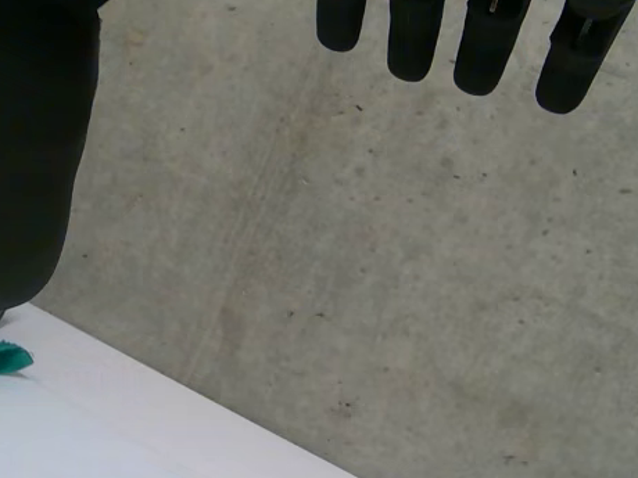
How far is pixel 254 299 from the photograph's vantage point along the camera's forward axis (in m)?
0.715

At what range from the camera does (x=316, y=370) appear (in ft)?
2.282

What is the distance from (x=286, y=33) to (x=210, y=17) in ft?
0.361

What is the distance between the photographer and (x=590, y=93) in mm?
628

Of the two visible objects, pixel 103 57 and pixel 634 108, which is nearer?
pixel 634 108

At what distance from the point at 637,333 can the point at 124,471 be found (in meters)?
0.562

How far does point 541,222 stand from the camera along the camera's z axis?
63.7 centimetres

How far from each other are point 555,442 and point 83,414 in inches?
20.80

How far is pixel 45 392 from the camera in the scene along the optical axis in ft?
1.858

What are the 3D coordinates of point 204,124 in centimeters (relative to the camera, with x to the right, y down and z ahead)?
(-15.3, -15.3, 73.4)

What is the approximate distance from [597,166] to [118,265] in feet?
2.045

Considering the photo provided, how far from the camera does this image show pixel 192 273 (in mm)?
736

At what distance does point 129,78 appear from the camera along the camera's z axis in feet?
2.492

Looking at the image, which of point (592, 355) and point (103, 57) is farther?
point (103, 57)

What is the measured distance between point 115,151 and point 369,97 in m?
0.359

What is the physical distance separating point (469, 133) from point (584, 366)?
30.2cm

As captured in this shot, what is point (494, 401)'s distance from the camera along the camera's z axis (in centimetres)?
64.6

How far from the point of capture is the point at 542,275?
636mm

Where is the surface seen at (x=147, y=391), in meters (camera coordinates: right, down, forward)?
(-0.213, 0.190, 0.671)

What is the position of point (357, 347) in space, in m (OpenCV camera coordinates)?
(0.048, 0.136, 0.684)
